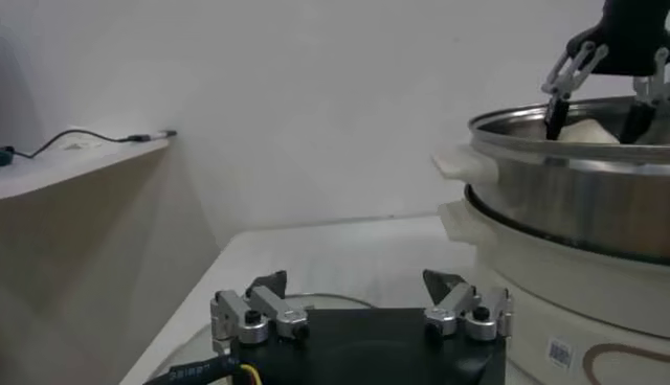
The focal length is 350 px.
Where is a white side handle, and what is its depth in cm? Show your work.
Location: (464, 164)
Endpoints: (434, 164), (495, 164)
Size in pixels = 495 - 434 = 61 px
Physical size ≈ 5.4 cm
Depth = focal length · physical size / size in pixels = 350 · 5.4 / 61 = 31.0 cm
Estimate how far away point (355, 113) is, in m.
0.666
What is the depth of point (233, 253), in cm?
64.8
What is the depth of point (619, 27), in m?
0.333
